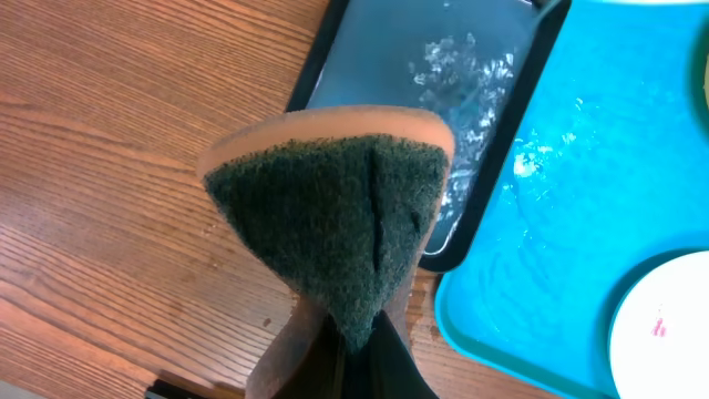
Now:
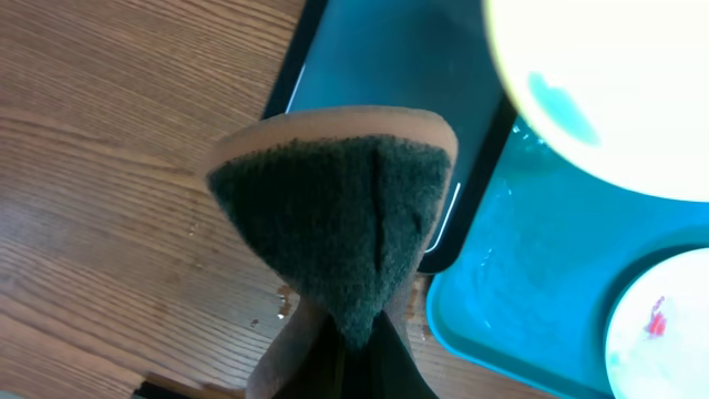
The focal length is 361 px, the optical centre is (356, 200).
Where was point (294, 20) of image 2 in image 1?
[311, 34]
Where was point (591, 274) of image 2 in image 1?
[594, 277]
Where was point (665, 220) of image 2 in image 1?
[664, 225]
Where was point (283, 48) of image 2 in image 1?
[300, 59]
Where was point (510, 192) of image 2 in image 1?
[514, 196]
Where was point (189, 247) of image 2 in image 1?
[206, 247]
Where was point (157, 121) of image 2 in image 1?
[180, 126]
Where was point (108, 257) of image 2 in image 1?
[127, 256]
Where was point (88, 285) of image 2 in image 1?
[106, 283]
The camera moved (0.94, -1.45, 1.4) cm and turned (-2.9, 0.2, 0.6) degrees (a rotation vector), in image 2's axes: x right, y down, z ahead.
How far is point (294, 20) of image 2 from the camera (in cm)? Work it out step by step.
Match in image 1: (311, 34)
Lens distortion: small
With the camera's turn undone = (311, 34) rotated by (2.9, -0.2, -0.6) degrees = (307, 12)
Shift in x = 307 - 294 = 13 px
Pixels from centre = 307 - 356 = -49 px
Depth = (focal length * move right - pixels from centre * move ahead) / shift = (361 * 0.94 - (-49) * 1.4) / 13 = (339.34 - (-68.6)) / 13 = 407.94 / 13 = 31.4 cm
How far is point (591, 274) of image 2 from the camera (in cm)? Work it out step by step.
Match in image 1: (594, 277)
Lens distortion: small
With the camera's turn undone = (594, 277) rotated by (2.9, -0.2, -0.6) degrees = (591, 255)
Shift in y = 255 - 274 = -19 px
Pixels from centre = 255 - 200 = 55 px
Depth = (focal length * move down - pixels from centre * move ahead) / shift = (361 * (-1.45) - 55 * 1.4) / (-19) = (-523.45 - 77) / (-19) = -600.45 / (-19) = 31.6 cm
